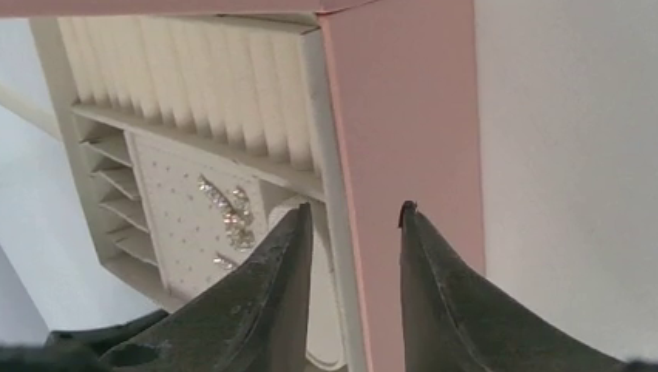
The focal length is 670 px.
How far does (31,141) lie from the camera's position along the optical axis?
711 millimetres

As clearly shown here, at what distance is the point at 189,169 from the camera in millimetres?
310

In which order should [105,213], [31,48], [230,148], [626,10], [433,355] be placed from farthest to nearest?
1. [31,48]
2. [105,213]
3. [230,148]
4. [626,10]
5. [433,355]

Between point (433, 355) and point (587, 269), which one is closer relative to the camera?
point (433, 355)

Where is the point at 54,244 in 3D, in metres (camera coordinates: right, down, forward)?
(-0.316, 0.067, 0.791)

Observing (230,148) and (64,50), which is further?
(64,50)

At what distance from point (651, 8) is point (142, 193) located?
0.857 feet

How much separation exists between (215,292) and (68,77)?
12.03 inches

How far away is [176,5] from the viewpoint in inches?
6.83

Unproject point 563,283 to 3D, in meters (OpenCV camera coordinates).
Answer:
(0.097, 0.040, 0.274)

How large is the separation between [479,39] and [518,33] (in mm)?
18

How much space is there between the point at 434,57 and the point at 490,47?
2.7cm

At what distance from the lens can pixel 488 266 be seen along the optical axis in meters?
0.301

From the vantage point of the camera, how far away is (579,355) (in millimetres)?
74

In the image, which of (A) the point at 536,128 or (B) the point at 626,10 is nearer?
(B) the point at 626,10

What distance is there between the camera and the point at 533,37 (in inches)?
9.42

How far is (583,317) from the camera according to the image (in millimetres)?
274

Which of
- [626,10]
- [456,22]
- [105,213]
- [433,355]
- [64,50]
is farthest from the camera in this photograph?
[105,213]

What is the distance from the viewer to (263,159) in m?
0.261

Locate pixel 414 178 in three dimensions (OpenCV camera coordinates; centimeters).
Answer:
(3.3, -0.3, 25.2)

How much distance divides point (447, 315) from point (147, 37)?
243 millimetres

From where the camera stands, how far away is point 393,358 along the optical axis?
0.878 feet

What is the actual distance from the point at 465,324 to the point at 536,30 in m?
0.179
